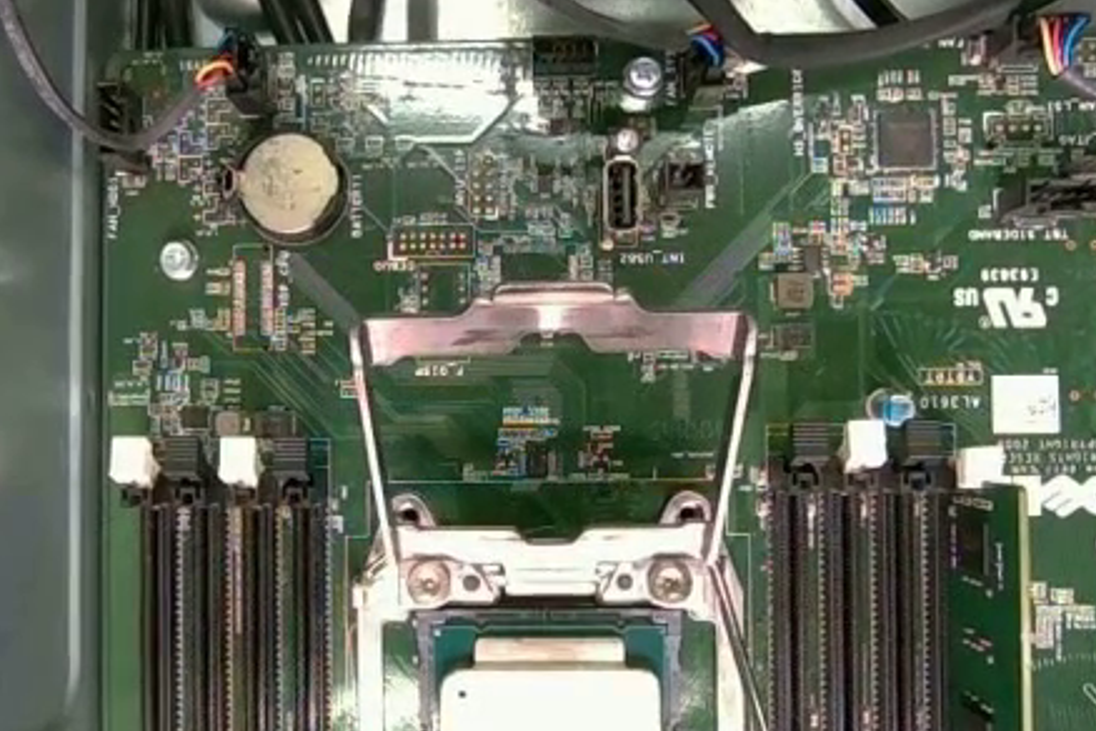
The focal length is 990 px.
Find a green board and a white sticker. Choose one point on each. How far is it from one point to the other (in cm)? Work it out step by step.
Green board: pixel (839, 219), depth ≈ 19.6 cm
White sticker: pixel (1024, 399), depth ≈ 19.3 cm
Gap across the image ≈ 5.1 cm
Depth gap = 19.6 - 19.3 = 0.3 cm
Straight-line distance = √(gap across the image² + depth gap²) = √(5.1² + 0.3²) = 5.1 cm
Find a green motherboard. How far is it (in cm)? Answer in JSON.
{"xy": [984, 531], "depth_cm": 17.2}
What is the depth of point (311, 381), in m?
0.200
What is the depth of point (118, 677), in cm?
19.8
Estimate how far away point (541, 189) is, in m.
0.199
